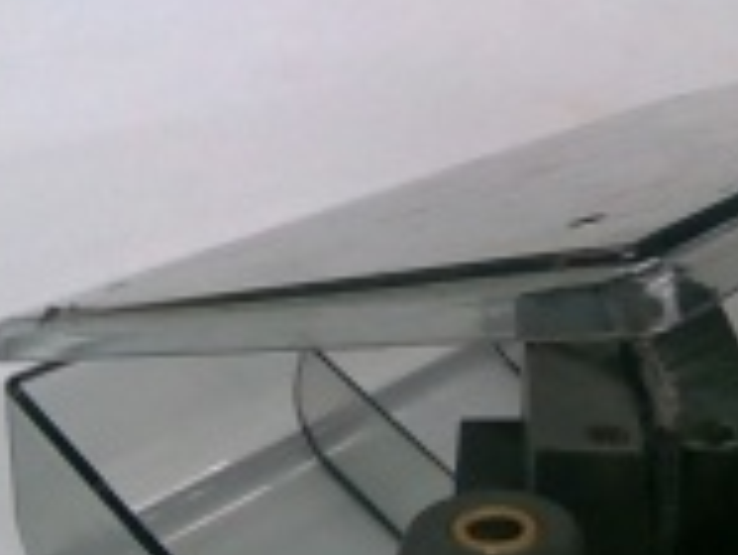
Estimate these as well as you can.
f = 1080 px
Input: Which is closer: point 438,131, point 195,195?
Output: point 195,195
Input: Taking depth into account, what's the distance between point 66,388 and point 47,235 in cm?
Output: 9.8 centimetres
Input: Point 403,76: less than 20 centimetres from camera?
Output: no
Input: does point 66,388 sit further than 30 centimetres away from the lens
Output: no
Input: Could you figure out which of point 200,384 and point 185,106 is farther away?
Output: point 185,106
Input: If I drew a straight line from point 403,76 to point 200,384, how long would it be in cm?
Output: 19.1 centimetres
